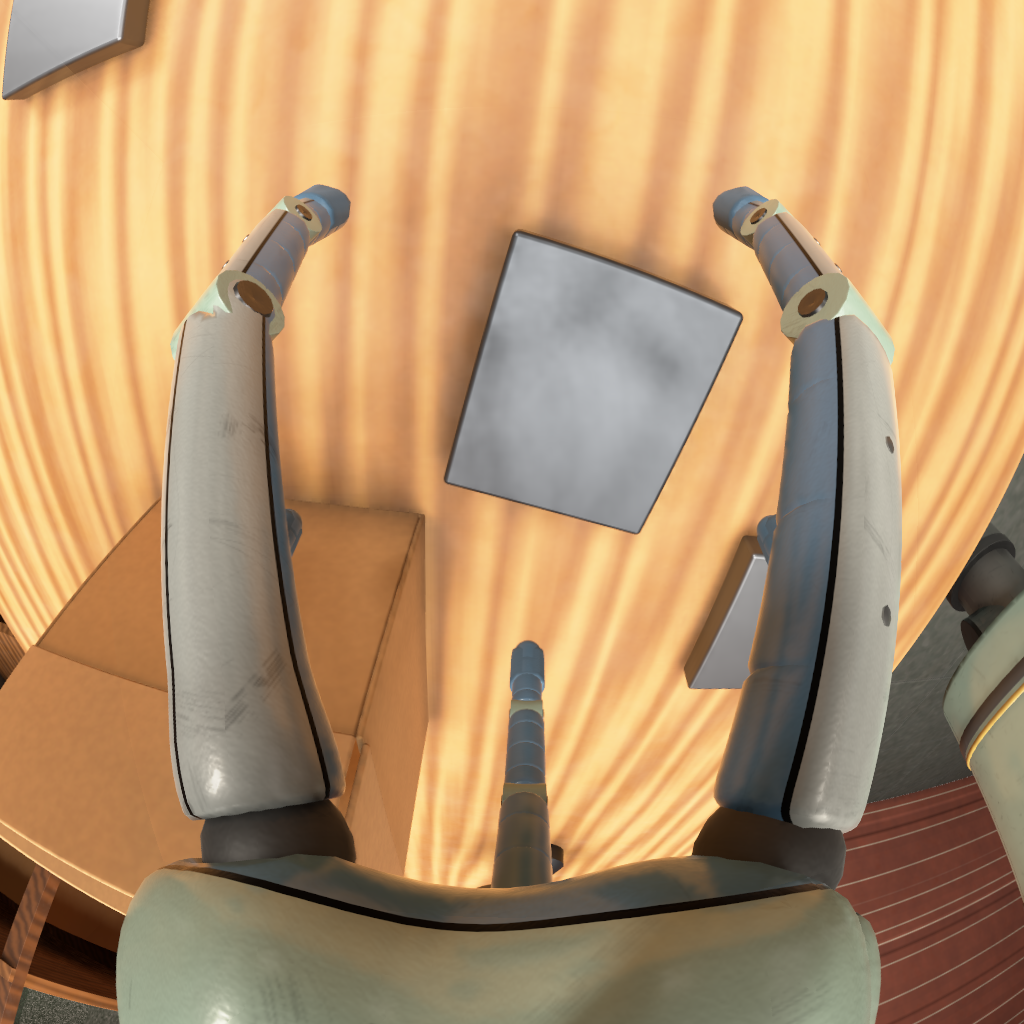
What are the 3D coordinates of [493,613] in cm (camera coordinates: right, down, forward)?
(-1.2, 6.8, 34.2)

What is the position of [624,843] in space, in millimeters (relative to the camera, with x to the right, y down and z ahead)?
(153, 451, 592)

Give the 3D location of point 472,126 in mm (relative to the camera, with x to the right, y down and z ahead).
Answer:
(-17, -169, 183)

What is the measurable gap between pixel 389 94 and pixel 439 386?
14.8cm

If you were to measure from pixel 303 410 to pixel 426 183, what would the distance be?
13.6cm

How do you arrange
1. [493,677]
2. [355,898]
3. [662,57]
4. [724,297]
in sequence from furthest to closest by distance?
1. [493,677]
2. [724,297]
3. [662,57]
4. [355,898]

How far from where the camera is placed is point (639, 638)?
1.155 ft

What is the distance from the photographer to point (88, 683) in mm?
161

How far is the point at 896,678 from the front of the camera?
1655 mm

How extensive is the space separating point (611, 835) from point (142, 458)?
2.159 ft

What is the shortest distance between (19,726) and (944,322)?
50.6cm

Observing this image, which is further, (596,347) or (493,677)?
(493,677)

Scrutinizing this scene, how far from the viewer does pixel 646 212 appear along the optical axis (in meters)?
0.202

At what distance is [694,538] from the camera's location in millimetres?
302

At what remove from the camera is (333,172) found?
194 millimetres

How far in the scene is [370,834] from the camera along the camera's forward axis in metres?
0.177

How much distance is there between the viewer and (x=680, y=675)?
1.233ft

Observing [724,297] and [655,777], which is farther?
[655,777]

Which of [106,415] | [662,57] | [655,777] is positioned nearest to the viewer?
[662,57]

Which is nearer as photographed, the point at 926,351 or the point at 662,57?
the point at 662,57

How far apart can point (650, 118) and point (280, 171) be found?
173 millimetres

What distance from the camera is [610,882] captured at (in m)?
0.029

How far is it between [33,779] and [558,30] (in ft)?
1.229
